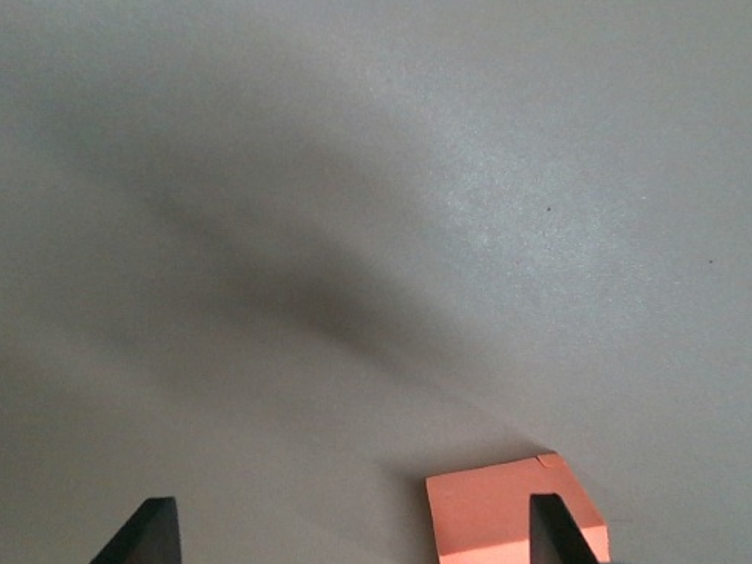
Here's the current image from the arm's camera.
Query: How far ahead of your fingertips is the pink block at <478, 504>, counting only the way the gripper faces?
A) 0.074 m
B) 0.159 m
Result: A)
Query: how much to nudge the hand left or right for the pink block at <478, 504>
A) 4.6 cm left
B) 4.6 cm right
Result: B)
